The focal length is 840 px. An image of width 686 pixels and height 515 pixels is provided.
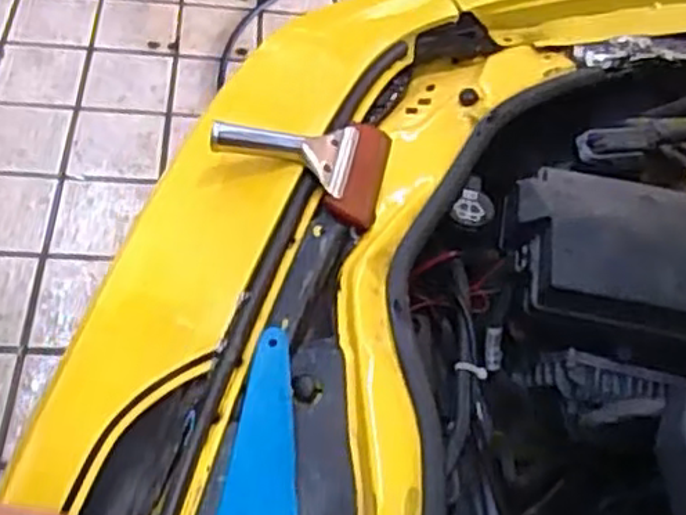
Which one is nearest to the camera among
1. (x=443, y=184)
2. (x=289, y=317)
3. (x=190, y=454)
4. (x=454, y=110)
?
(x=190, y=454)

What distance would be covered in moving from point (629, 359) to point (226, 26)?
1.73 m

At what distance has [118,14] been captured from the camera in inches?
87.73

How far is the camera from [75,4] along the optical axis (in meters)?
2.23

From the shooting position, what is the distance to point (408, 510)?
0.60 meters

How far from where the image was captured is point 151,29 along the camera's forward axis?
2.18 meters

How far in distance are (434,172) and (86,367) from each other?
0.95 metres

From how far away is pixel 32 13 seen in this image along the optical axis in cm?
221.3

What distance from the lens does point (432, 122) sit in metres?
0.87

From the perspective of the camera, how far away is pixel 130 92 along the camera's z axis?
6.734 feet

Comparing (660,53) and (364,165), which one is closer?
(364,165)

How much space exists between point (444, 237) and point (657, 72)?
322 mm

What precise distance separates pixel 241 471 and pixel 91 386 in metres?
0.96

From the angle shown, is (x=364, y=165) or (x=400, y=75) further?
(x=400, y=75)

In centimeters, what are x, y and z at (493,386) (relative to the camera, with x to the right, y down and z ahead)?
(15.6, 13.2, 90.7)

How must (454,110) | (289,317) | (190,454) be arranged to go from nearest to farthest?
(190,454) < (289,317) < (454,110)

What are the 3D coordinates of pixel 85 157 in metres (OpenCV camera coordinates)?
(-0.590, -0.230, 1.890)

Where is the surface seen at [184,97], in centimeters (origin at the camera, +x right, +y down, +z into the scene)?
(-39.3, -39.7, 204.5)

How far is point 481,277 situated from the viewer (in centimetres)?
84.5

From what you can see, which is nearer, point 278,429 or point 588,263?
point 278,429

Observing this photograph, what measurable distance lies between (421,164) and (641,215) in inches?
8.05

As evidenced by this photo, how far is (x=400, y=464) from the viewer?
2.051ft

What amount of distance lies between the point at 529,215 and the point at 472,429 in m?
0.20
